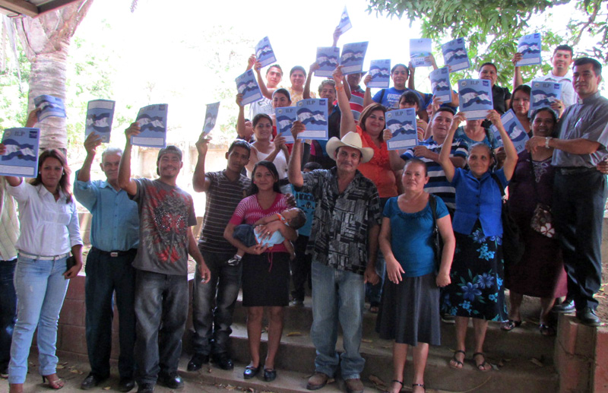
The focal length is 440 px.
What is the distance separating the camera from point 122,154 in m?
3.44

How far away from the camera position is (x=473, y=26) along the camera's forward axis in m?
6.03

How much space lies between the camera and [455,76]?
7180 millimetres

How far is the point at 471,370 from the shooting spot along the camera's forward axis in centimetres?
347

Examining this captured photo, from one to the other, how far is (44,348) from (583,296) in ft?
14.0

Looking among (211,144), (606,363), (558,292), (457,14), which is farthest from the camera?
(211,144)

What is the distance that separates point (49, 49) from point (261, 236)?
4.20m

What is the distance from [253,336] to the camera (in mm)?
3730

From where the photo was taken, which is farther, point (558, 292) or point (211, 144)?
point (211, 144)

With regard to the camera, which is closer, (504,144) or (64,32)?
(504,144)

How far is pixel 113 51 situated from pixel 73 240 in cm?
1086

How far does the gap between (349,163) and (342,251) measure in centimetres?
70

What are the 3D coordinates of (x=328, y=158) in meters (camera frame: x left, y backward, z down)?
(-0.26, -4.64, -0.41)

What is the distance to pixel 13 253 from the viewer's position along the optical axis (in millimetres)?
3754

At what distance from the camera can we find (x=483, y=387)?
3439mm

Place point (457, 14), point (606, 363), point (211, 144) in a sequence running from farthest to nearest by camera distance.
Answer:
point (211, 144) → point (457, 14) → point (606, 363)

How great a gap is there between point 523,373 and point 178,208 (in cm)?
308

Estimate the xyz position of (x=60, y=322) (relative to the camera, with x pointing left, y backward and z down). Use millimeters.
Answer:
(2390, -4273, 1238)

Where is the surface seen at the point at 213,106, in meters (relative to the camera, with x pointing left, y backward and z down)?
(0.75, -3.59, -0.74)

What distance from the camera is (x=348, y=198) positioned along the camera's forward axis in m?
3.49

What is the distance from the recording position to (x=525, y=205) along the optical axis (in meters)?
3.71

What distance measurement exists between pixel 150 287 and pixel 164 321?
1.18 ft

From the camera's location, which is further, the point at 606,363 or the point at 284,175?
the point at 284,175
